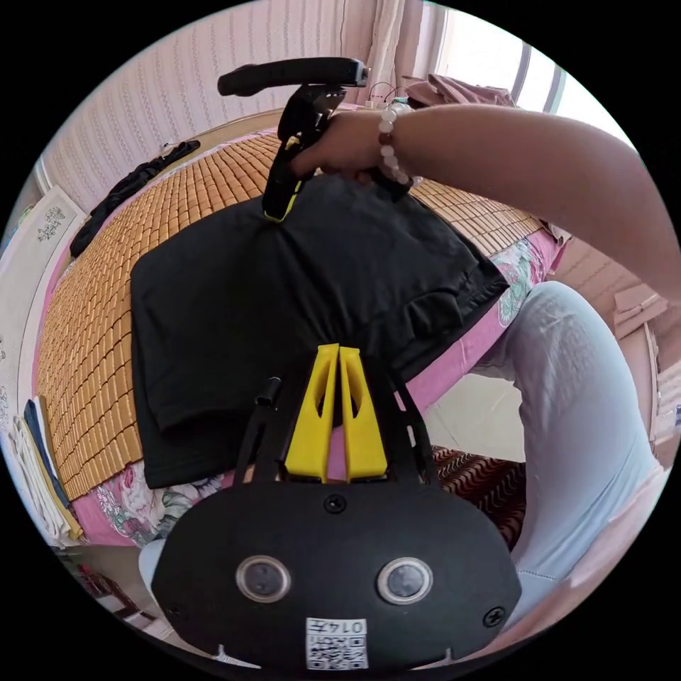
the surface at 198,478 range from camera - 14.1 cm
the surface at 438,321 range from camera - 19.5 cm
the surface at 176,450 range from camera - 14.6 cm
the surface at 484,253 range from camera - 25.9 cm
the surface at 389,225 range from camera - 24.6 cm
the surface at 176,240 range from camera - 23.1 cm
